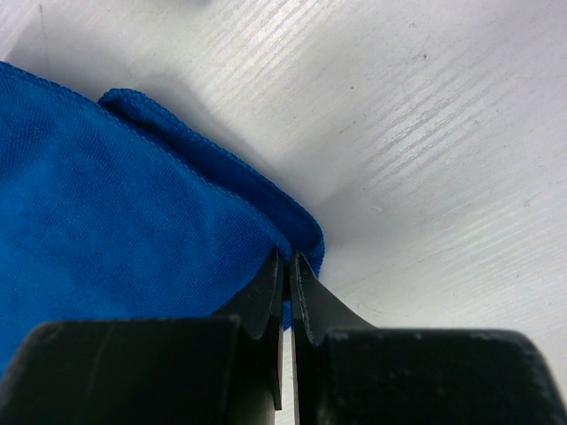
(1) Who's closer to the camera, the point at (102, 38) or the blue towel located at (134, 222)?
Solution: point at (102, 38)
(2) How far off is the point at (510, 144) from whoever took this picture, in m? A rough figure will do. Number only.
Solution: 0.13
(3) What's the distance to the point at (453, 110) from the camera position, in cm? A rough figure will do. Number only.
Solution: 12
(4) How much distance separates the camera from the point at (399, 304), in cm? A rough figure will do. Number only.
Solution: 16
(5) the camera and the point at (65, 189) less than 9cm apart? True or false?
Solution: false
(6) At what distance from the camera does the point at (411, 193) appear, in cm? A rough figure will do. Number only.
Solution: 14
